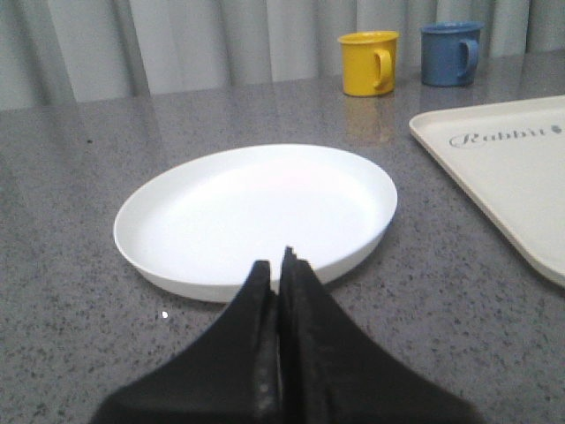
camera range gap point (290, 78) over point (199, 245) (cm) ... 42.4
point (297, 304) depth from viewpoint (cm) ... 9.3
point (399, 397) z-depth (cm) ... 6.0
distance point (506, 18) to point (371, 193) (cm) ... 54.2
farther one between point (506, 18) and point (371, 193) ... point (506, 18)
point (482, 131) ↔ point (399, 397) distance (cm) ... 39.2
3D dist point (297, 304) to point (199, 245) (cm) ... 20.0
